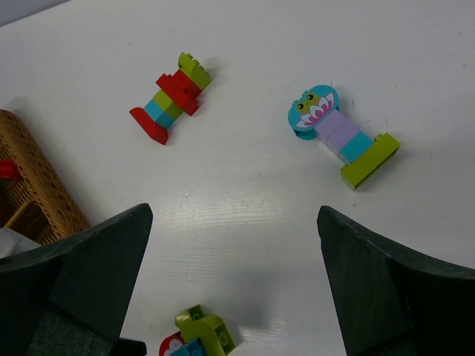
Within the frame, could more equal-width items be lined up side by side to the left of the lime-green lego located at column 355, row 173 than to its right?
yes
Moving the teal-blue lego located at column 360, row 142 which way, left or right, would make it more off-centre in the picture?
right
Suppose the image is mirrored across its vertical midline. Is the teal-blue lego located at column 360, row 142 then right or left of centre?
left
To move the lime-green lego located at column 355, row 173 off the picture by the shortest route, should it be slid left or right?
right
